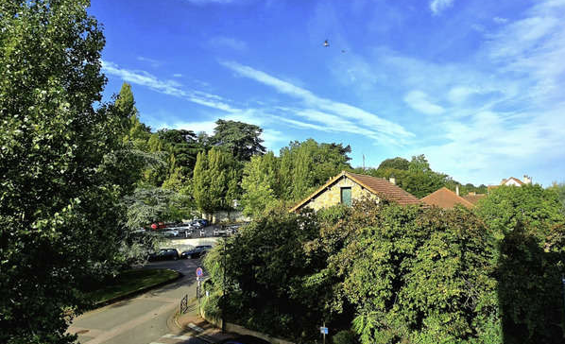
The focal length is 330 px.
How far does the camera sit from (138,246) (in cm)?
2537

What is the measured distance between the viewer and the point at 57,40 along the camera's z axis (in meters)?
8.80

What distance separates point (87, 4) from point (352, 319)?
16307mm

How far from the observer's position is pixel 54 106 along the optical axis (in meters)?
7.35

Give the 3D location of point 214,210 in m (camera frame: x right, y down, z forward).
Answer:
(-11.49, 6.52, 58.96)

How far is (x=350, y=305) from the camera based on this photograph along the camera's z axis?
55.9ft

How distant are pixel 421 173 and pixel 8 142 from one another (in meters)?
75.7

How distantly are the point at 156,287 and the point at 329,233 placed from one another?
1888 centimetres

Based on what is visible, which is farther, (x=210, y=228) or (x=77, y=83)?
(x=210, y=228)

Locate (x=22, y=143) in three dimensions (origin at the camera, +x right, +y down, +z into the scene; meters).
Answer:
(-4.99, -0.57, 6.88)

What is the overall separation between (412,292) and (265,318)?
9.00 metres

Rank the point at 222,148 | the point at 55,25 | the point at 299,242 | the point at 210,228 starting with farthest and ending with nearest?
the point at 222,148, the point at 210,228, the point at 299,242, the point at 55,25

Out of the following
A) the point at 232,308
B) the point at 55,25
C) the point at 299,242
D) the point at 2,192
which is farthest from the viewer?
the point at 232,308

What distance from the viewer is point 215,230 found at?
54392mm

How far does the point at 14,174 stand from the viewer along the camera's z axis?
22.2ft

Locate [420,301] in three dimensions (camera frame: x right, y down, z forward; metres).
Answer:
(5.49, 5.10, 12.91)

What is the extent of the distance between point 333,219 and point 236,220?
4966cm

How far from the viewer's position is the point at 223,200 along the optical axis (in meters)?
59.5

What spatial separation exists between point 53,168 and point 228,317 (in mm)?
15876

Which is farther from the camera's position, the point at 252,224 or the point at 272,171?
the point at 272,171

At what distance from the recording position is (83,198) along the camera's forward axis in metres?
7.76

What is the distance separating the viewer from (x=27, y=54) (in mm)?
7798

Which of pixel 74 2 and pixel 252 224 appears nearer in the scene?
pixel 74 2
